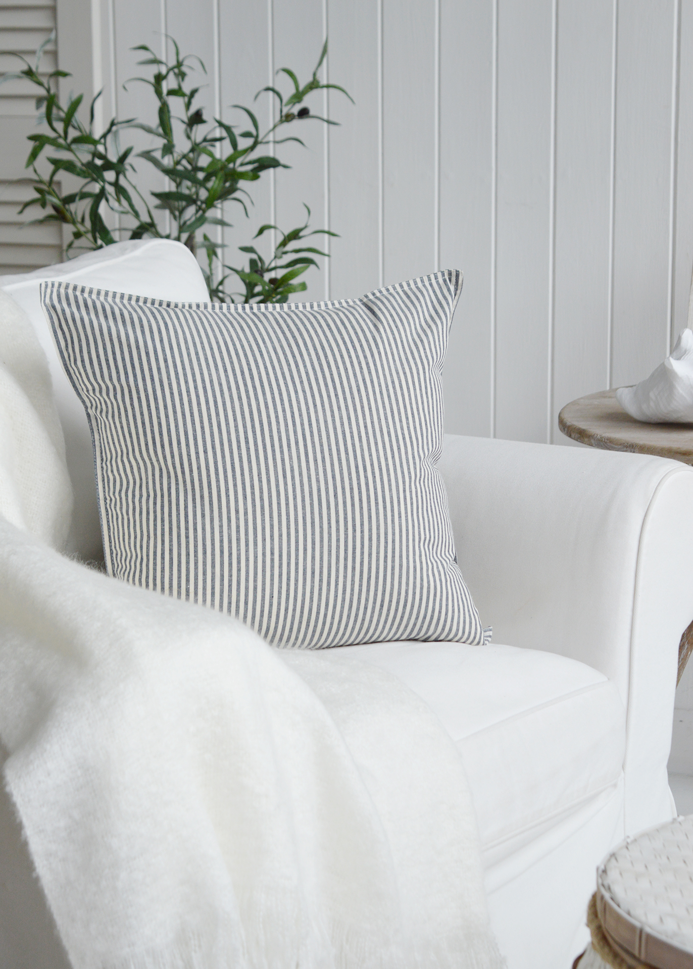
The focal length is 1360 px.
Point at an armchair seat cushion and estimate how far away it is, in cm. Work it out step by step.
Position in the image: (517, 730)
Endpoints: (352, 646), (598, 795)
Size in pixels = √((598 − 352)² + (795 − 646)²) = 288 px
True size ≈ 28.5 cm
Distance from the camera = focal length × true size ÷ size in pixels = 1360 × 28.5 ÷ 288 = 134.6 cm
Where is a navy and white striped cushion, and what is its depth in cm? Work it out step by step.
Position in the image: (274, 457)
Endpoints: (42, 298), (480, 624)
Size in pixels = √((480 − 42)² + (624 − 298)²) = 546 px
True size ≈ 55.7 cm
Distance from the camera = focal length × true size ÷ size in pixels = 1360 × 55.7 ÷ 546 = 138.7 cm
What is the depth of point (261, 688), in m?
1.077
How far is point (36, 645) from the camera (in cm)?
106.8
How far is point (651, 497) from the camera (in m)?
1.483
